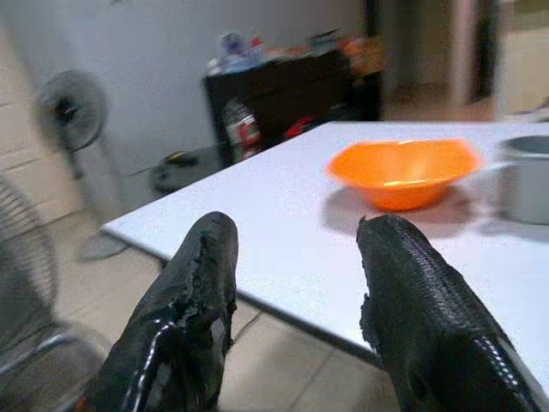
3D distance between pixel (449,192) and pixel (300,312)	31 centimeters
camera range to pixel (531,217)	39 centimeters
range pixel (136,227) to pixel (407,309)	55 centimeters
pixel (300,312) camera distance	32 centimeters
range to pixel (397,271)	7 centimeters
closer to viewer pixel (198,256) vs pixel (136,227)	pixel (198,256)
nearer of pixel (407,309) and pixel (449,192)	pixel (407,309)
